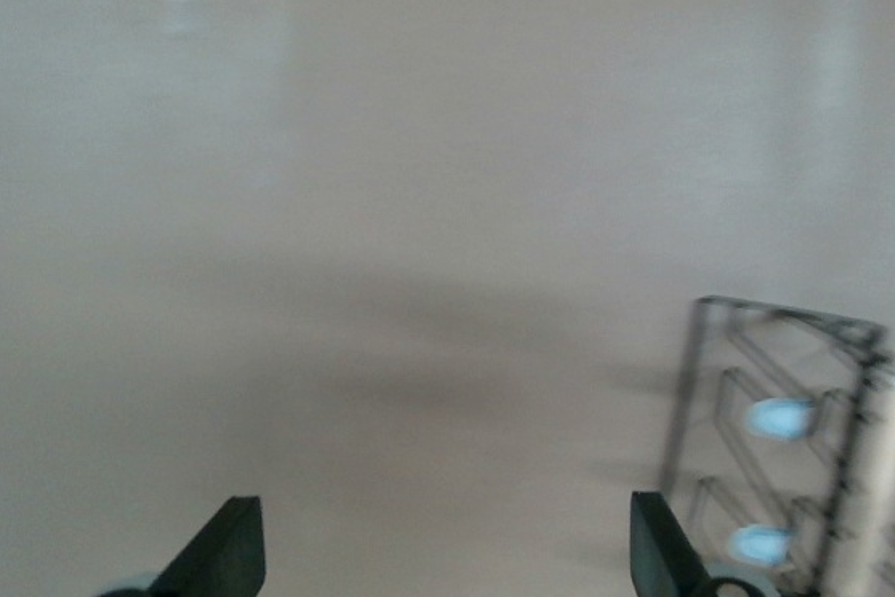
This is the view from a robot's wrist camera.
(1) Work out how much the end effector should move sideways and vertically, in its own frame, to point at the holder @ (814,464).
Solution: 26.2 cm right, 11.6 cm down
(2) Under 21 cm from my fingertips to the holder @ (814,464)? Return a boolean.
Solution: False
